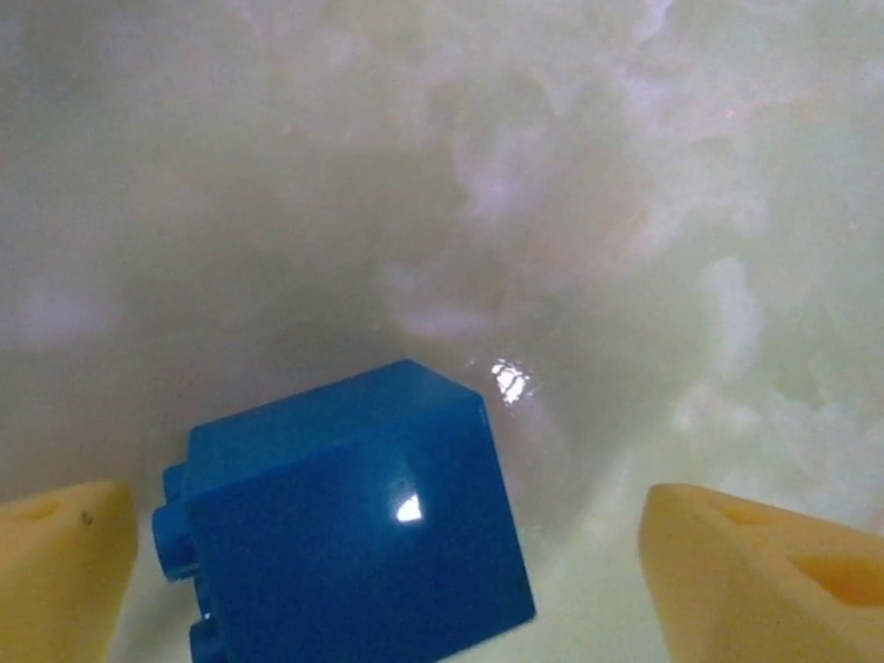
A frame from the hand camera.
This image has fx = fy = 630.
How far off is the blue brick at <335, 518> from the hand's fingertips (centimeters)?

2.1 centimeters

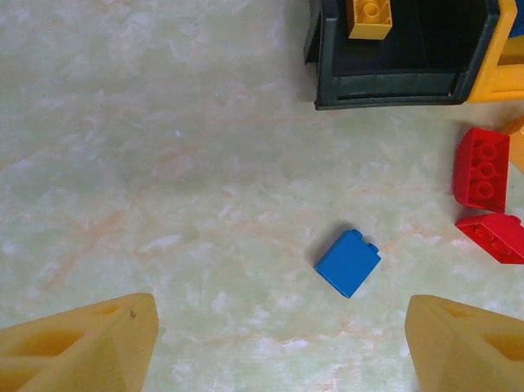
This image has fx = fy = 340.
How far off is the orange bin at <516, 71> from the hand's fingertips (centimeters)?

26.7 centimeters

